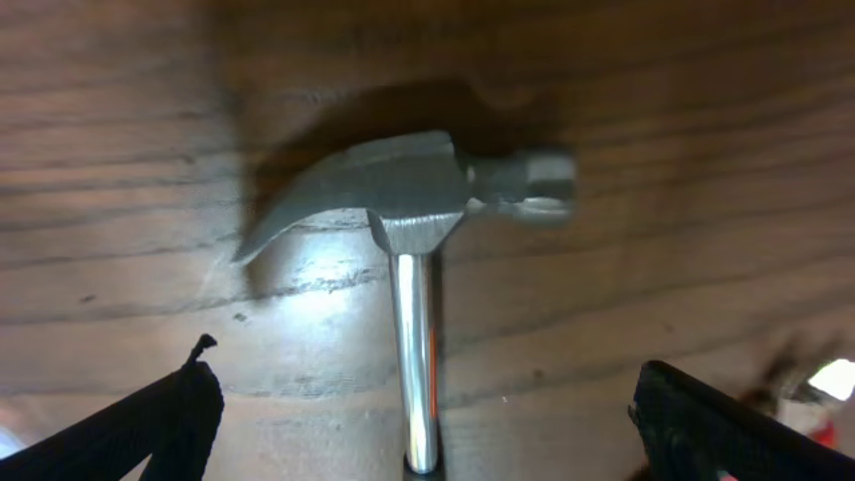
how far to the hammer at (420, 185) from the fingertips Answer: 4.7 centimeters
